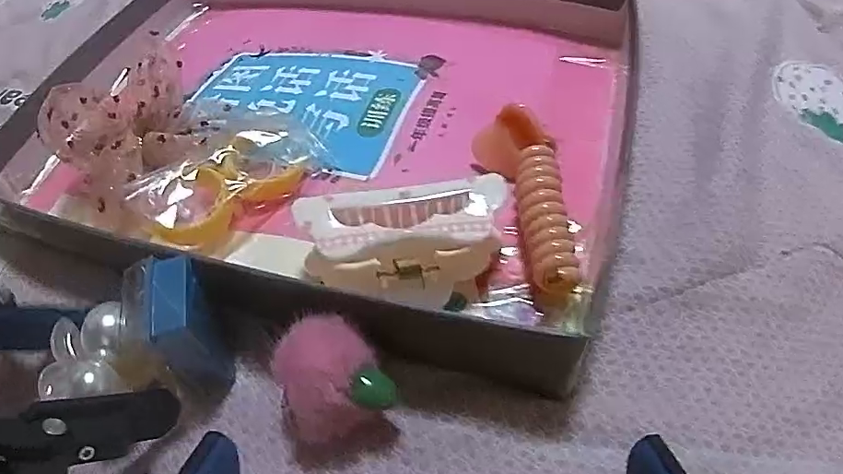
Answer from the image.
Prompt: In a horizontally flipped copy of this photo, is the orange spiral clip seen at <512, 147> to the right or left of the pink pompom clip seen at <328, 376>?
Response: Left

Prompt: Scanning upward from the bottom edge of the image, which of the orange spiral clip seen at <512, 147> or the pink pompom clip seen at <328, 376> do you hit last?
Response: The orange spiral clip

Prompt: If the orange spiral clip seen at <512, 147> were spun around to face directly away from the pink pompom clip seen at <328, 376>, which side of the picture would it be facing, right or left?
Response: Right

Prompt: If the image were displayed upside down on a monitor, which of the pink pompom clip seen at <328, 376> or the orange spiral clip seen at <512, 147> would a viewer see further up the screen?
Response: The pink pompom clip

